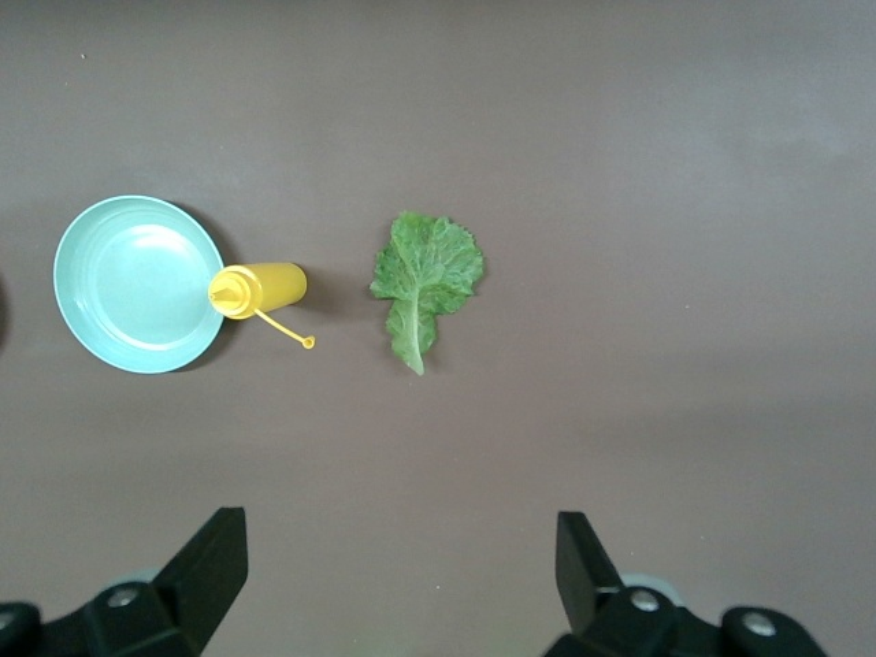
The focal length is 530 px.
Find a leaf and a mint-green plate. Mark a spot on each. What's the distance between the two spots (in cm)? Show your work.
Leaf: pixel (430, 266), depth ≈ 57.2 cm
Mint-green plate: pixel (138, 263), depth ≈ 60.4 cm
Offset in the image plane ≈ 33.6 cm
Depth offset = 60.4 - 57.2 = 3.2 cm
Total distance = √(offset in the image plane² + depth offset²) = √(33.6² + 3.2²) = 33.8 cm
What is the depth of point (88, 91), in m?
0.58
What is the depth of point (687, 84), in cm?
54.2
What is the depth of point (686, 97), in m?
0.54
